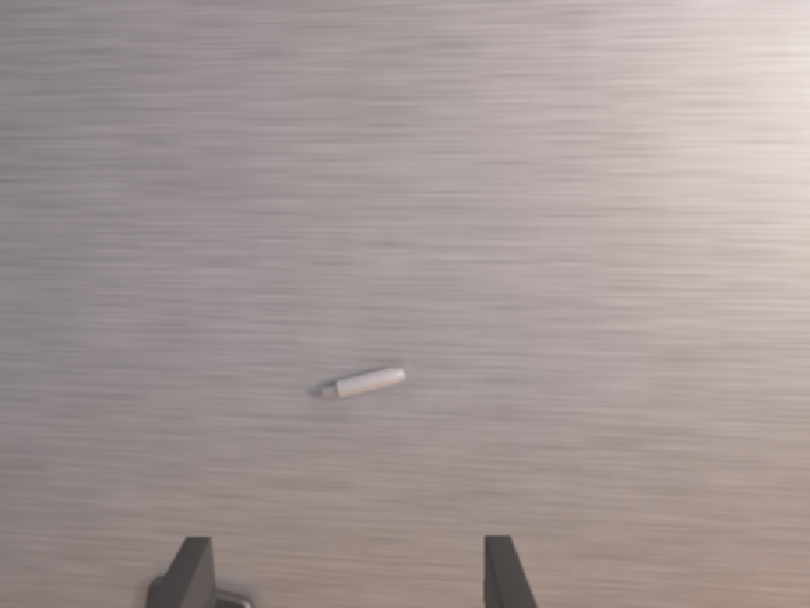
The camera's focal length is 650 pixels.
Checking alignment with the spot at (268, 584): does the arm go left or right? Left.
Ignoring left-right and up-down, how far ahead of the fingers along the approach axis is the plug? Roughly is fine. ~0.25 m.
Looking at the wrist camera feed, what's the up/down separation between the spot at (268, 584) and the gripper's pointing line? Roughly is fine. 0.21 m down.
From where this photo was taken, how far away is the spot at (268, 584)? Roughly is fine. ~0.44 m.
